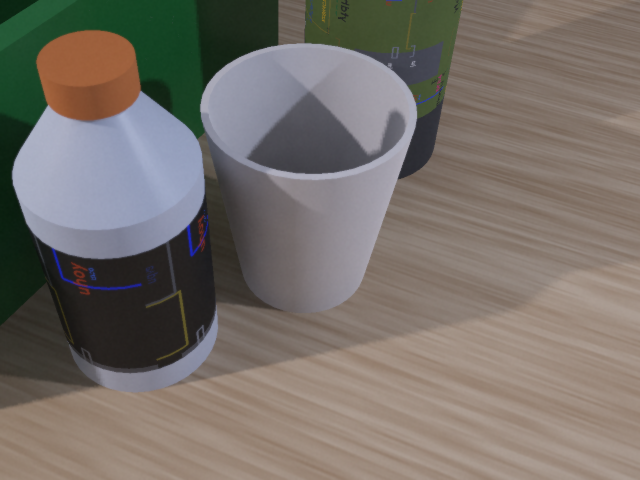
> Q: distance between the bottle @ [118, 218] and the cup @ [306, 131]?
approximately 0.130 m
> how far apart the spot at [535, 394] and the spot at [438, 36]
approximately 0.168 m
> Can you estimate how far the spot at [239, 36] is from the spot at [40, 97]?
approximately 0.150 m
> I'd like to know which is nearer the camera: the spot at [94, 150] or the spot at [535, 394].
the spot at [94, 150]
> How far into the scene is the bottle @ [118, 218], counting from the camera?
approximately 0.255 m
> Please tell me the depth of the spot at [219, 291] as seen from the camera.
approximately 0.367 m
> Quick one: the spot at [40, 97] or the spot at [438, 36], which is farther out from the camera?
the spot at [438, 36]
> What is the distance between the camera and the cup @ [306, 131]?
approximately 0.363 m
